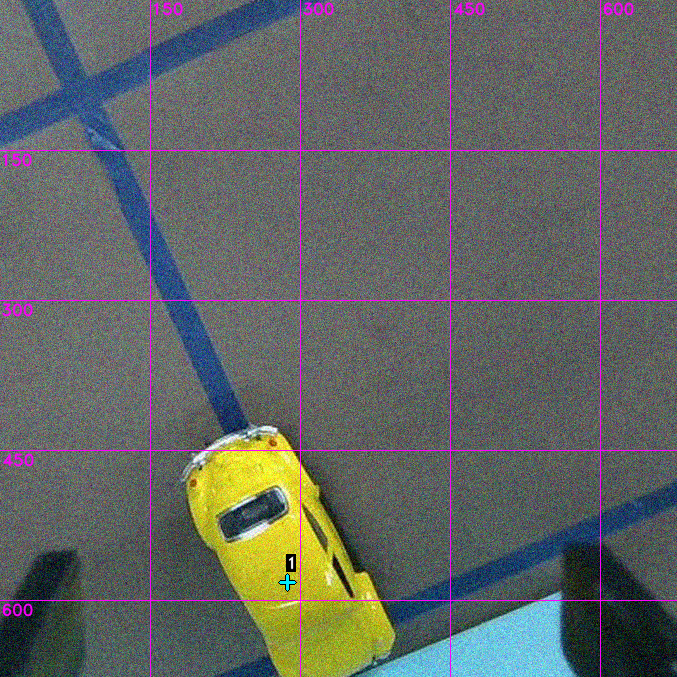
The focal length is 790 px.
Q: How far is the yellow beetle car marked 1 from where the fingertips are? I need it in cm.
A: 12.7 cm
